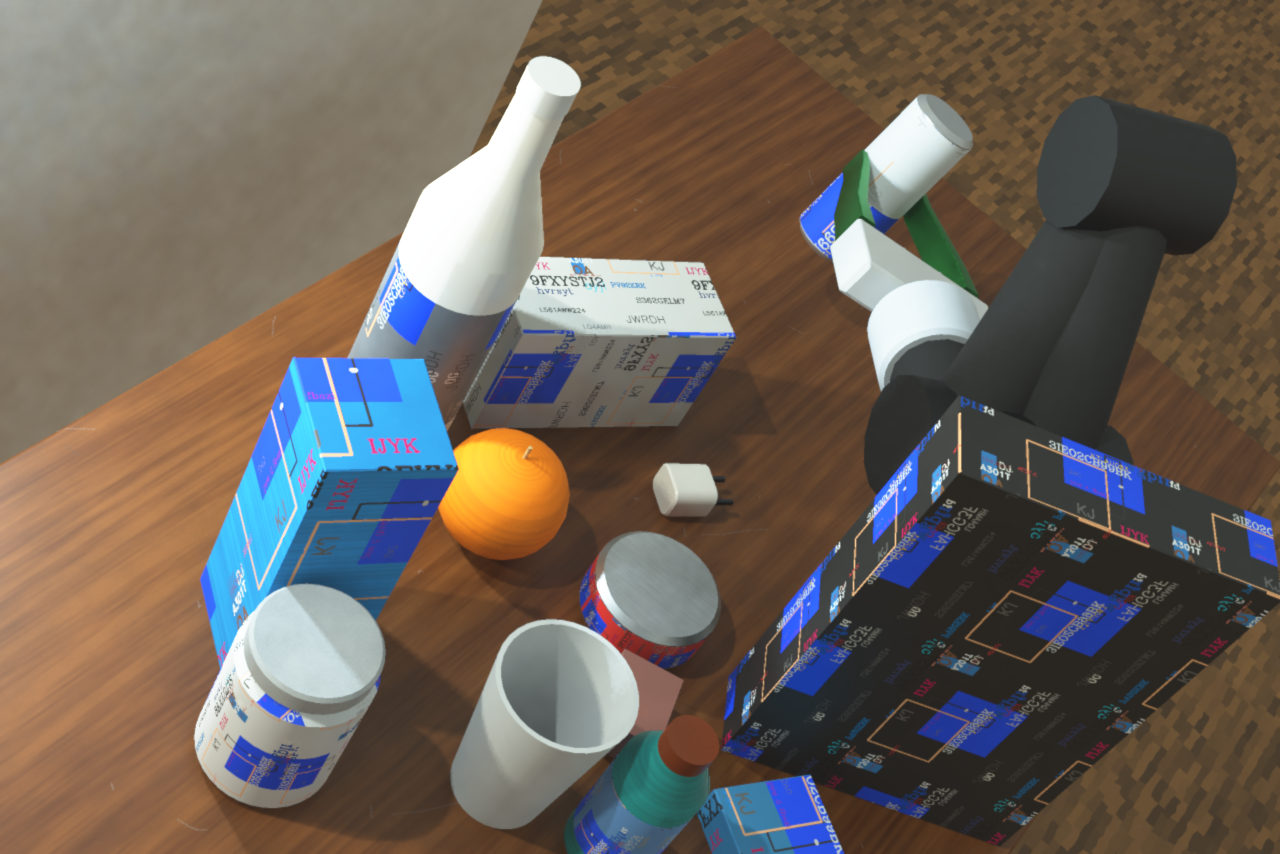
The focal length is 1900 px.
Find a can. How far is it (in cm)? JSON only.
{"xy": [650, 598], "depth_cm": 116.6}
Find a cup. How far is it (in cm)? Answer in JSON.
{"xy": [554, 702], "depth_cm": 106.9}
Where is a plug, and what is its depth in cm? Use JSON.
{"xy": [687, 490], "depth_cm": 124.9}
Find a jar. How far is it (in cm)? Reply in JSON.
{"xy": [290, 695], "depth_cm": 93.5}
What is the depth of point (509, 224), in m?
1.054
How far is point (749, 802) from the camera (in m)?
1.110
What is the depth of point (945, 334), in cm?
118.4
